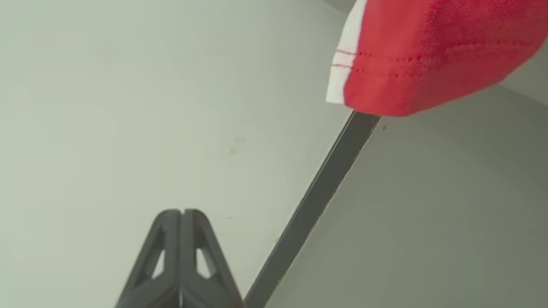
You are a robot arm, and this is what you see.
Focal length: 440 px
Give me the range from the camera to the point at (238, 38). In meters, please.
0.588 m.
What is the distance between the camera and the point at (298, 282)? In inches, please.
31.6 in.
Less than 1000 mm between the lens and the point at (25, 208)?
Yep.
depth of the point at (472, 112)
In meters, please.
0.601 m.
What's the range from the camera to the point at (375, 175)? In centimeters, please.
71.3 cm.
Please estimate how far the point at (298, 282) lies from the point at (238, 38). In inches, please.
18.0 in.
